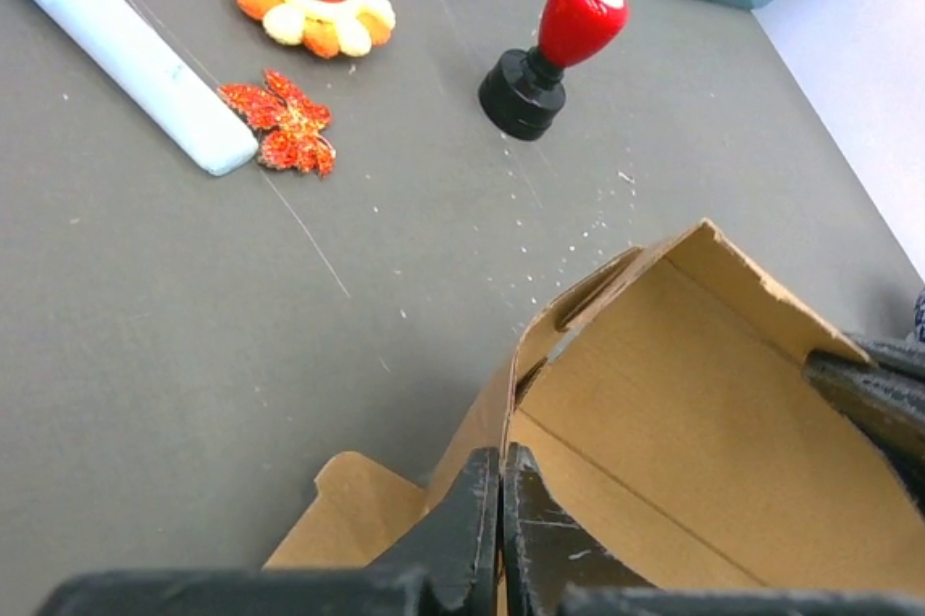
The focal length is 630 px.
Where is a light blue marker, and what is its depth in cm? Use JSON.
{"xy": [100, 21], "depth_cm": 20.6}
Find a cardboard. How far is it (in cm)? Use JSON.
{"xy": [669, 416], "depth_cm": 21.3}
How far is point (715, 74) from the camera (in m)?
0.492
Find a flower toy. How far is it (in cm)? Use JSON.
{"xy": [334, 24], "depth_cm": 26.3}
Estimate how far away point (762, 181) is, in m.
0.457
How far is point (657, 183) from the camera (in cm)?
37.9
